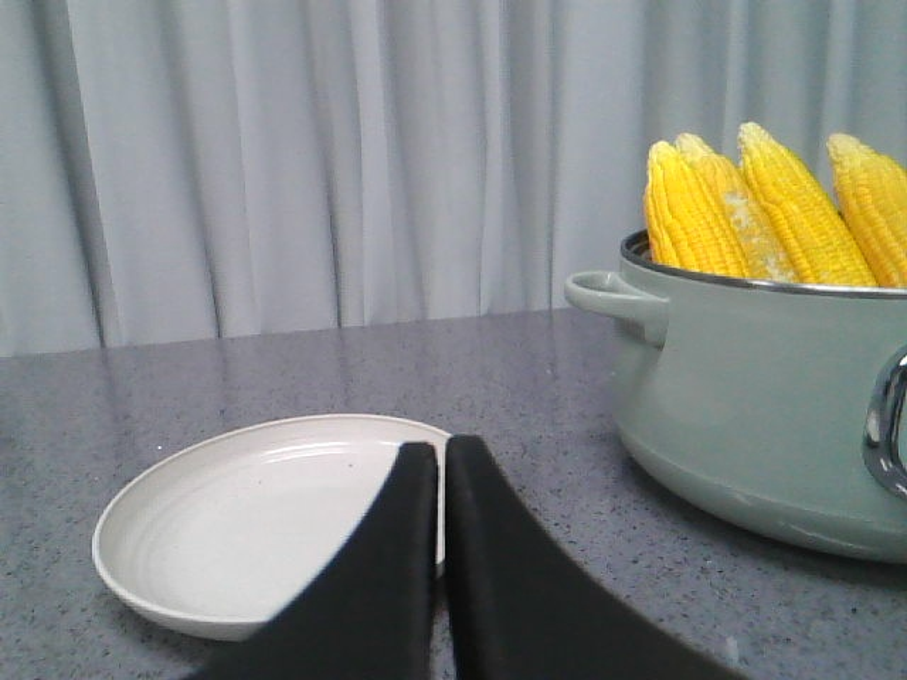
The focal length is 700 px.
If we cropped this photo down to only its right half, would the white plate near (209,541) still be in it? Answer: No.
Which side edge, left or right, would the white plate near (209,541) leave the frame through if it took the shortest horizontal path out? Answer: Left.
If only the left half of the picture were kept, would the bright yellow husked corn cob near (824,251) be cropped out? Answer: Yes.
